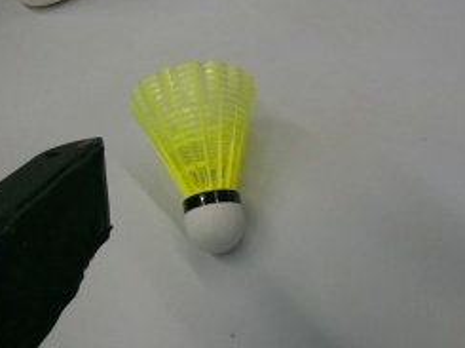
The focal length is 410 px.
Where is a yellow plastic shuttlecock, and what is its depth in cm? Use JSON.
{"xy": [192, 99], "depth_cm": 18.9}
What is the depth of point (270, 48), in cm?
28.1
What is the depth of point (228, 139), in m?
0.190
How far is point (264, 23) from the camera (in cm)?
30.4
